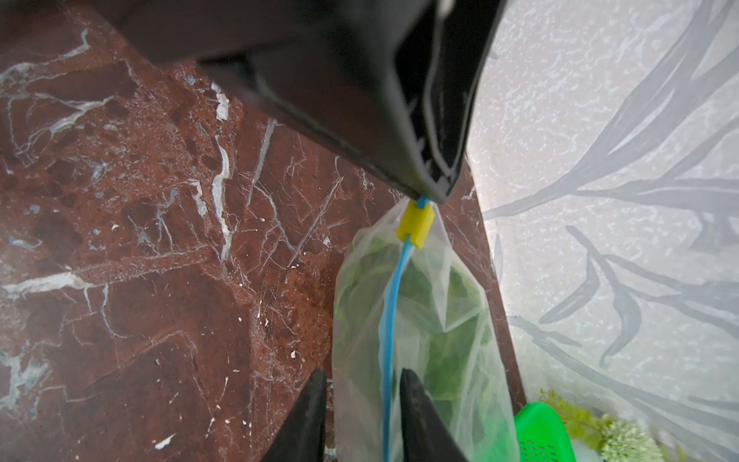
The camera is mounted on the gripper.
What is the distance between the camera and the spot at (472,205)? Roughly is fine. 0.52m
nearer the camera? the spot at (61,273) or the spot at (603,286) the spot at (61,273)
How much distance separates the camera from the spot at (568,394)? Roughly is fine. 0.45m
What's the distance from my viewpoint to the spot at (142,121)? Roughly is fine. 0.24m
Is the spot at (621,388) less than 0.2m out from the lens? no
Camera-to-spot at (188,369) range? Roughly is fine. 0.22m
